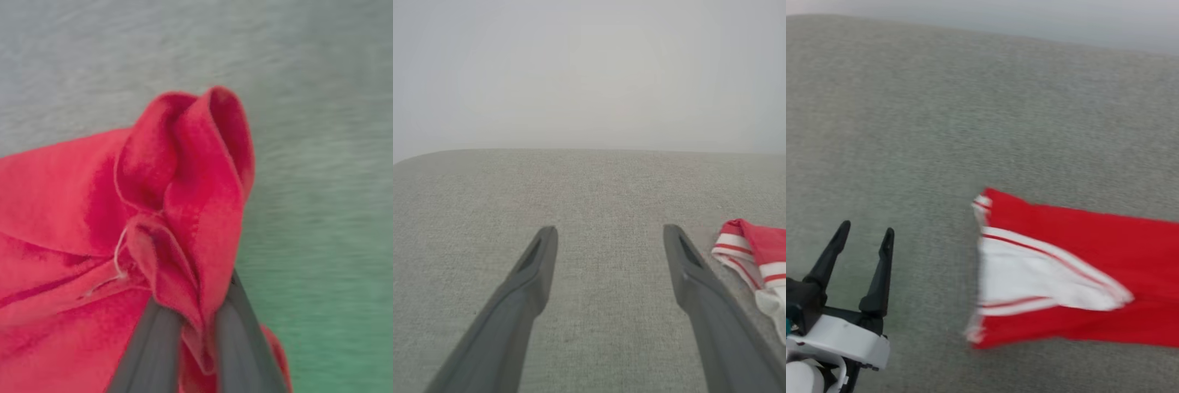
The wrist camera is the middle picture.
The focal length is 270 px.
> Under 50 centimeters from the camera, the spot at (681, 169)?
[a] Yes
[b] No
a
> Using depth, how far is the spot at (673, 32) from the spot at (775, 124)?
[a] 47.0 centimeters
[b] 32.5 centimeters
b
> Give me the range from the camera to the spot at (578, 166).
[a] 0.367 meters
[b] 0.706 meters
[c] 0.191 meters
a
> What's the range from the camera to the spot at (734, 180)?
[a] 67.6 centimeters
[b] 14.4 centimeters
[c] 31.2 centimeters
c
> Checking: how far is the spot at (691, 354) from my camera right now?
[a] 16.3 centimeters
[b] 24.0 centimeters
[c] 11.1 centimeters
a
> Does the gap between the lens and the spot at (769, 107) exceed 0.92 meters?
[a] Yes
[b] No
b
